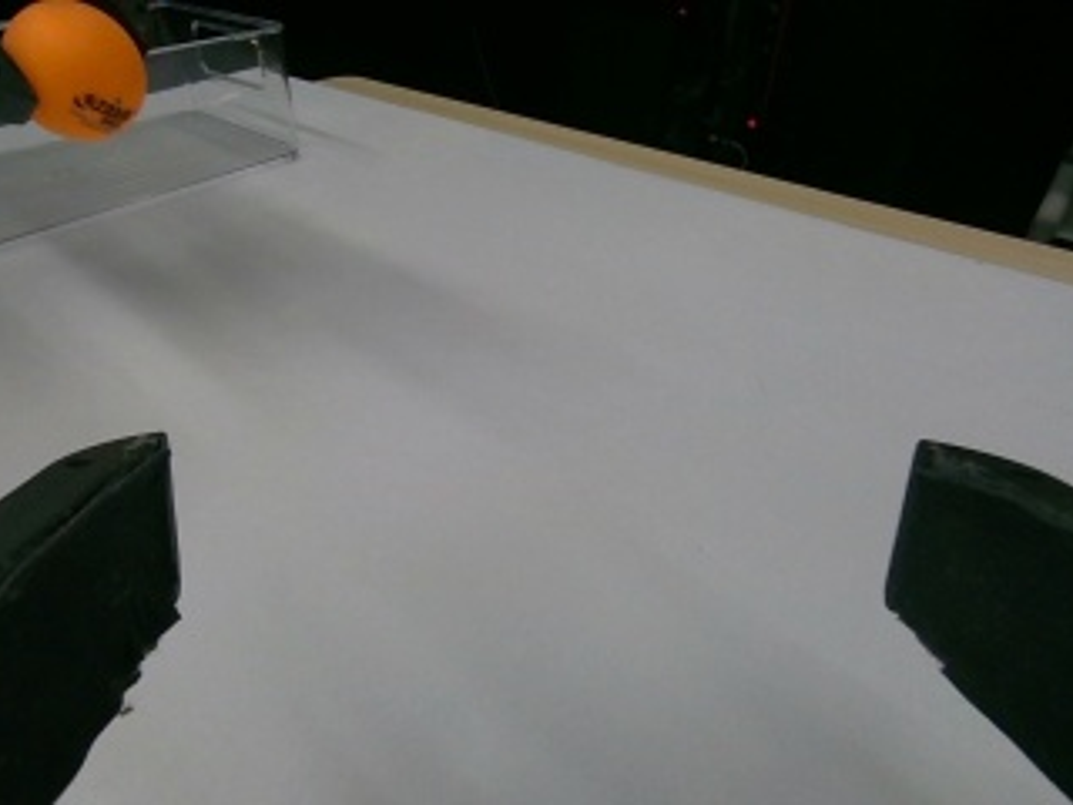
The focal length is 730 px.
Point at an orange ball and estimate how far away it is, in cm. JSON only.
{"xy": [72, 48], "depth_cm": 21.3}
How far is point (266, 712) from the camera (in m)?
0.166
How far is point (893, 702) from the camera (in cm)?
16.4
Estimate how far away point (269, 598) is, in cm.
19.2
